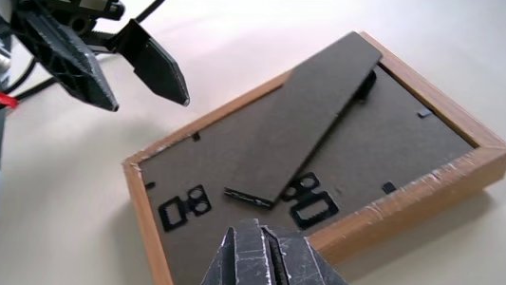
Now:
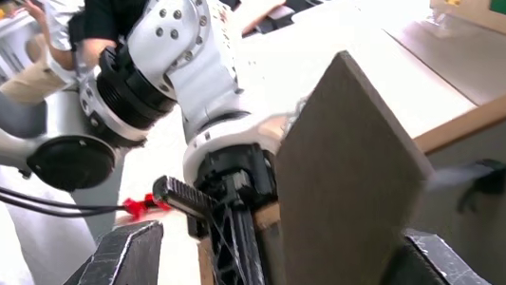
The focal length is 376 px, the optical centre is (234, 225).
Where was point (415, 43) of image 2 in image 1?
out of view
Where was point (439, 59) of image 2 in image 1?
out of view
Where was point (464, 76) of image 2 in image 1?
out of view
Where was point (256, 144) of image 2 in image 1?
out of view
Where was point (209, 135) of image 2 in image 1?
out of view
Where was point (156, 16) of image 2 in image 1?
out of view
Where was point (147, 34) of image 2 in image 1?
out of view
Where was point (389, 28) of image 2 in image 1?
out of view
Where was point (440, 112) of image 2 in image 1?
out of view
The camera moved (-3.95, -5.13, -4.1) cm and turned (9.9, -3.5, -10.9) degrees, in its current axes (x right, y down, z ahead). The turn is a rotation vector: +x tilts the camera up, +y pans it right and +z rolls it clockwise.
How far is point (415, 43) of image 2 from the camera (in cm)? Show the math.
Match in image 1: out of view, so can't triangulate
Depth by eye ~ 51.4 cm
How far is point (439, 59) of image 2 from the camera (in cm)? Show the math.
Match in image 1: out of view, so can't triangulate
Depth by eye ~ 46.8 cm
